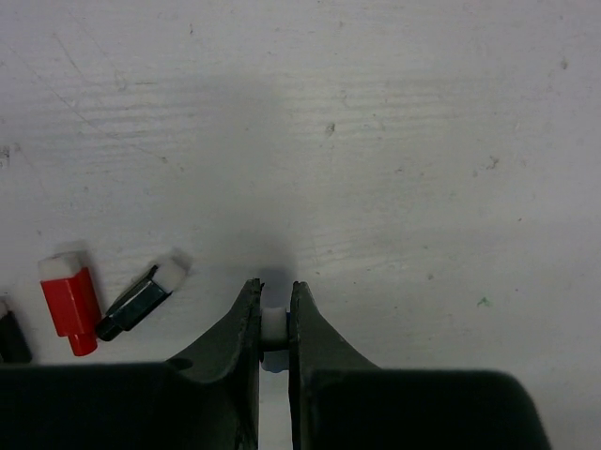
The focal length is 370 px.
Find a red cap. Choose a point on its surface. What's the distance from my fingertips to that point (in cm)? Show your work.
Where the fingertips would meet: pixel (286, 288), depth ≈ 14.8 cm
Red cap: pixel (68, 286), depth ≈ 13.5 cm
Ahead = object depth − fingertip depth = 13.5 − 14.8 = -1.3 cm
Right of the fingertips ≈ -8.1 cm
Down from the fingertips ≈ -0.2 cm
Straight-line distance = √(ahead² + right² + down²) = √((-1.3)² + (-8.1)² + (-0.2)²) = 8.2 cm
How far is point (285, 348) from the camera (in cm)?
11.3
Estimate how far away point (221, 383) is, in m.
0.062
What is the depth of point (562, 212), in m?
0.172
